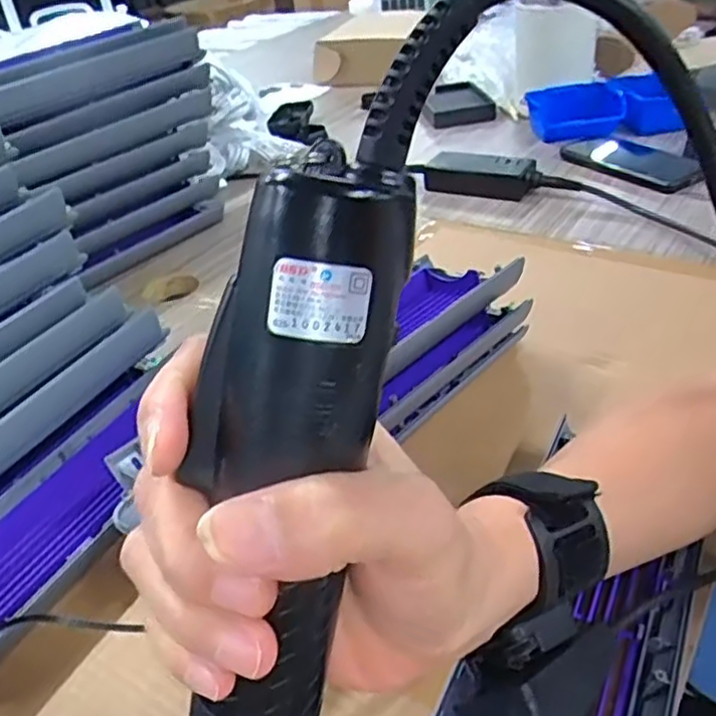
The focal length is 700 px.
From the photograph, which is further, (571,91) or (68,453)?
(571,91)

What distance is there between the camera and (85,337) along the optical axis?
0.479 metres

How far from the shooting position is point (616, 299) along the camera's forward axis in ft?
1.898

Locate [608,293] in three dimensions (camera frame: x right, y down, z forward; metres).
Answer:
(0.212, -0.055, 0.587)

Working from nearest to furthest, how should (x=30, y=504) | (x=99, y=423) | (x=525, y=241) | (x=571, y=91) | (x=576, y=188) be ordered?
(x=30, y=504)
(x=99, y=423)
(x=525, y=241)
(x=576, y=188)
(x=571, y=91)

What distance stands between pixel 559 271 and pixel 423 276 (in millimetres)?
192

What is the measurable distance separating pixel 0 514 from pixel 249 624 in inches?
12.35

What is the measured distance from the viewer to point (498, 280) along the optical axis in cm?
45.0

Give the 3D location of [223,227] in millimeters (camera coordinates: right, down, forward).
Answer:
(-160, -155, 828)

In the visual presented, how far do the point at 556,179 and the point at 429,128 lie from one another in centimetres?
32.1

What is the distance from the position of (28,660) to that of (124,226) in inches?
18.86

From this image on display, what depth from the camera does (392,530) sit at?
155 millimetres

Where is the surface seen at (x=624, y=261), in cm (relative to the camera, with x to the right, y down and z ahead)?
(24.5, -8.8, 63.7)

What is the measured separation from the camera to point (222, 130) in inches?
37.52

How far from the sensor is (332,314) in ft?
0.482

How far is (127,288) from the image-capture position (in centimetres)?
68.8

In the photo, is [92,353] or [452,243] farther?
[452,243]

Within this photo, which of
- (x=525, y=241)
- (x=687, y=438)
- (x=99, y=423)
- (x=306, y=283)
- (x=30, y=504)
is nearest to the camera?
(x=306, y=283)

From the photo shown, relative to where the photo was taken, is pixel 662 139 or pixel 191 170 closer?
pixel 191 170

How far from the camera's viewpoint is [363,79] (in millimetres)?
1385

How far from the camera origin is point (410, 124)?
0.153 metres

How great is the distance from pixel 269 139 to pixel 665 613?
2.903 ft

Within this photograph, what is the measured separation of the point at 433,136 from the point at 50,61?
22.02 inches
